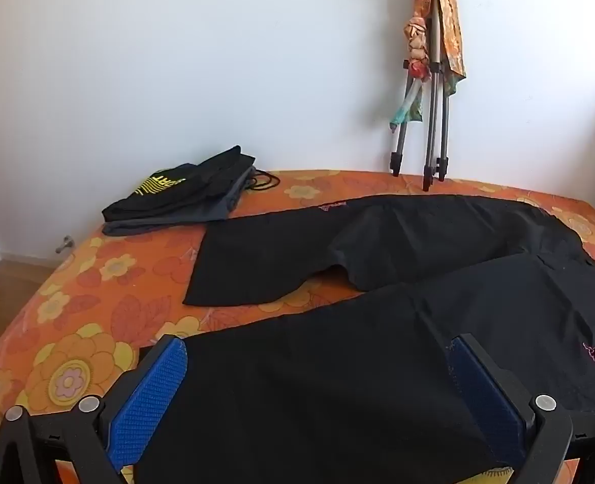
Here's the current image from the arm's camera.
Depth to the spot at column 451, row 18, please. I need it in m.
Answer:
Roughly 0.394 meters.
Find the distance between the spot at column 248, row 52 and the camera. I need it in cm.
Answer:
Around 54.8 centimeters.
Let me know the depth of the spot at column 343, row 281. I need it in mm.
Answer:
Somewhere near 345 millimeters.
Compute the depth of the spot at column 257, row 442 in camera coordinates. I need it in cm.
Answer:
Roughly 19.2 centimeters.
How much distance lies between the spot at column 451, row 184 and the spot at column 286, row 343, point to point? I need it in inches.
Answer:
Estimated: 20.5 inches.
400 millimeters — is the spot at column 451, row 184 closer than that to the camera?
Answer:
No
